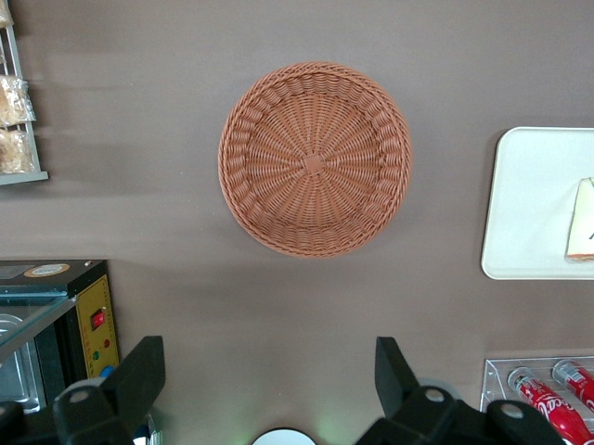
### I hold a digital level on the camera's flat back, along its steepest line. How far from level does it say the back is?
about 13 degrees

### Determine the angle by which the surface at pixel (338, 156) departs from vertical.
about 88 degrees

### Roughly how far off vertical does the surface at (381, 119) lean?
about 28 degrees

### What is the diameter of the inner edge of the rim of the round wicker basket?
about 274 mm

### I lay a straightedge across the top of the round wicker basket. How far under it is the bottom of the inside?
about 44 mm

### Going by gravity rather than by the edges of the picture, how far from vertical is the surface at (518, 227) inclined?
about 90 degrees

